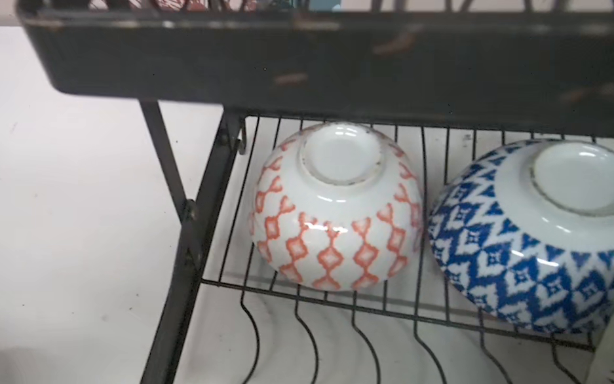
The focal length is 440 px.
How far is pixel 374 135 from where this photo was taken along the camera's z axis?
0.972 feet

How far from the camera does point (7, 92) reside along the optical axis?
0.44 meters

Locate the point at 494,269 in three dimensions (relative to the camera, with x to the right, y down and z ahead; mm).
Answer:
(99, 43, 282)

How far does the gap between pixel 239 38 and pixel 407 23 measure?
0.087 ft

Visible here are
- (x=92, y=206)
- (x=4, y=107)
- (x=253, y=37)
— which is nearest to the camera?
(x=253, y=37)

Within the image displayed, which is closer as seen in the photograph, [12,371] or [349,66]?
[349,66]

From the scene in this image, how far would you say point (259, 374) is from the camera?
0.942 feet

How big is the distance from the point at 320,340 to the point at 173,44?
0.25 metres

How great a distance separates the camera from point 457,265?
0.30 meters

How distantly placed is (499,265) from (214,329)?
0.17 meters

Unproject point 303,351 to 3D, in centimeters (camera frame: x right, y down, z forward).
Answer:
(-0.3, 10.0, 29.8)

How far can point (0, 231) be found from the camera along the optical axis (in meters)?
0.34

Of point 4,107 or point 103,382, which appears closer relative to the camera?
point 103,382

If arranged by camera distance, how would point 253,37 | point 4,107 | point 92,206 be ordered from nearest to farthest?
1. point 253,37
2. point 92,206
3. point 4,107

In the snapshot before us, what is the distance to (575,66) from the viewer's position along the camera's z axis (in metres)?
0.08

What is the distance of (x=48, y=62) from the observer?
0.299 feet

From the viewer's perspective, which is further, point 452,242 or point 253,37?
point 452,242

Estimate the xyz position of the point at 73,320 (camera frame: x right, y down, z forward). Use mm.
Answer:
(-176, 90, 298)

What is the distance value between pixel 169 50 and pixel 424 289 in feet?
0.91

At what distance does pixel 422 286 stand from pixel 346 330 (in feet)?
0.19

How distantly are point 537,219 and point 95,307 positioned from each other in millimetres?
283

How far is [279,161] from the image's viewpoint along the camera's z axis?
30.1 cm

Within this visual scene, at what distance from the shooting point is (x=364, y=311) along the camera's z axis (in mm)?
298
